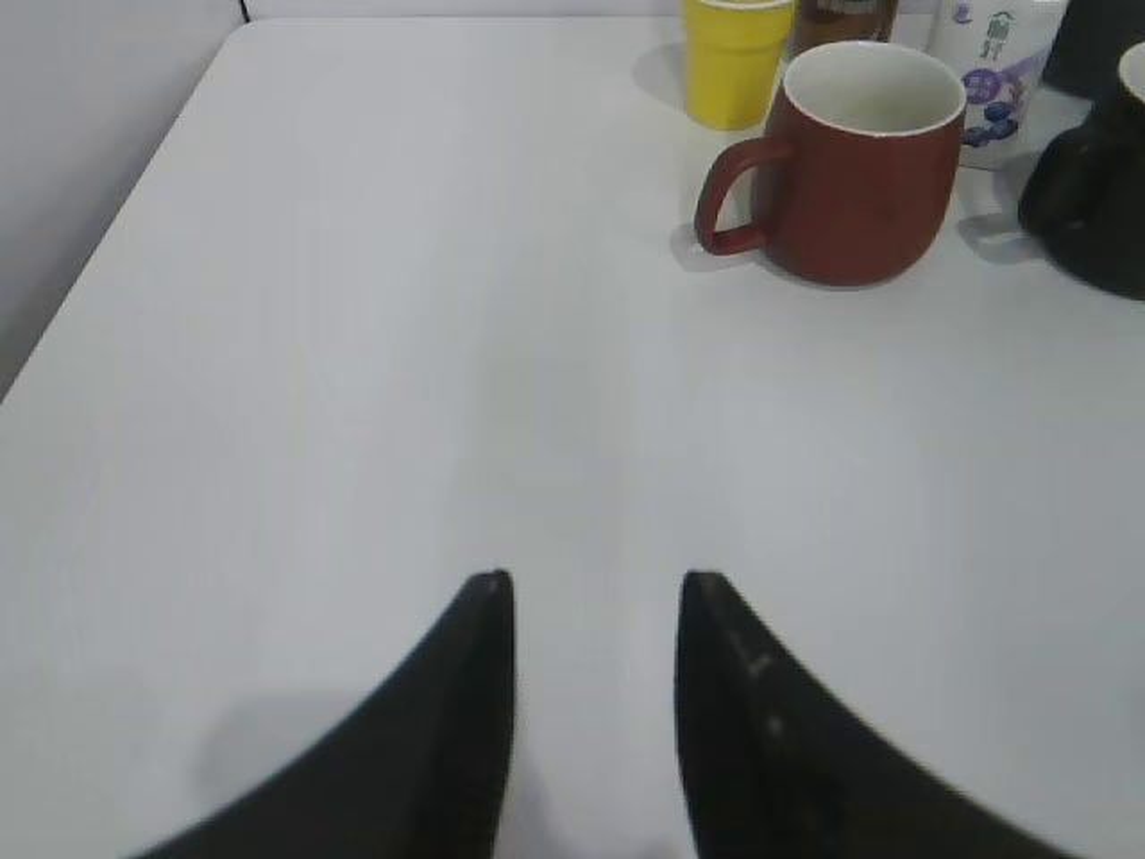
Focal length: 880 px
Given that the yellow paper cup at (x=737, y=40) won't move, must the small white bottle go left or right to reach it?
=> Left.
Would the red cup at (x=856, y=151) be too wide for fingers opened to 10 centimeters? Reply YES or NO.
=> NO.
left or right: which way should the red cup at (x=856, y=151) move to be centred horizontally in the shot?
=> Left.
